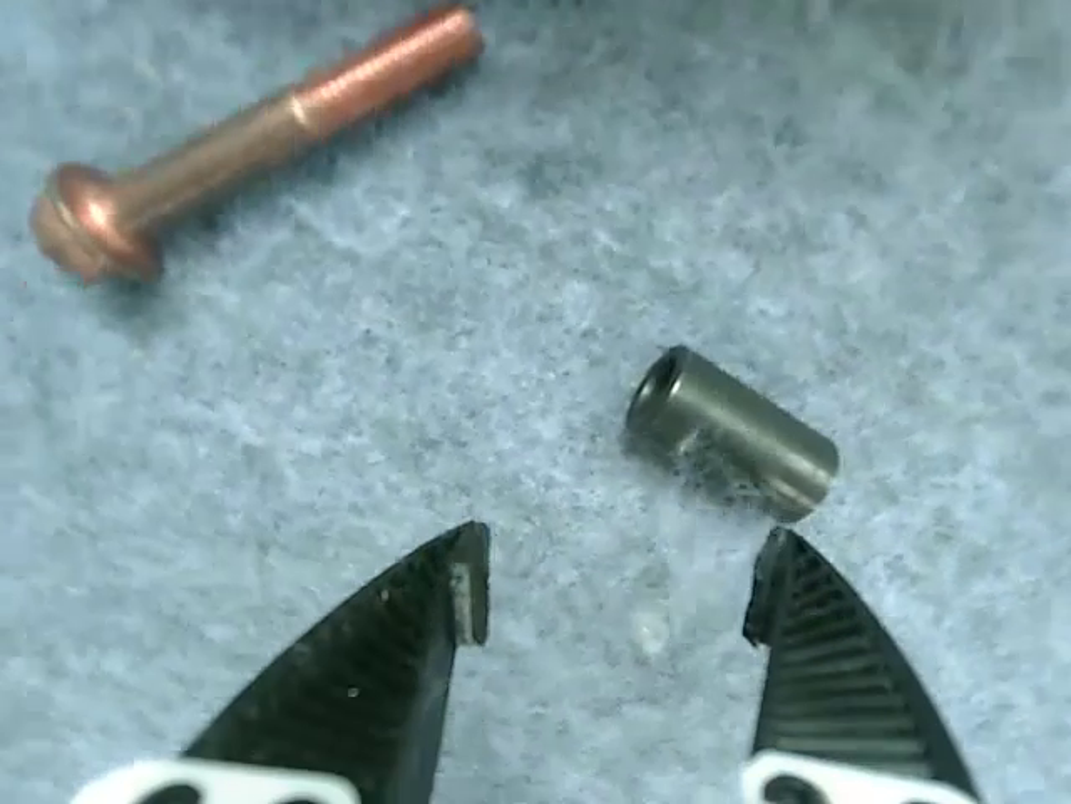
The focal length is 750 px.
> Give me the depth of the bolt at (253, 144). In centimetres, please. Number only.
11
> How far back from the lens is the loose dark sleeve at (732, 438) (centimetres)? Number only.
13
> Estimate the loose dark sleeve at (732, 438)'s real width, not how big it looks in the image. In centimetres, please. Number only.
2
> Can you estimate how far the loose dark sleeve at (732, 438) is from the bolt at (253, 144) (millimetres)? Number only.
90
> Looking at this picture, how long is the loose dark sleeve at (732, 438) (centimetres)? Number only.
4
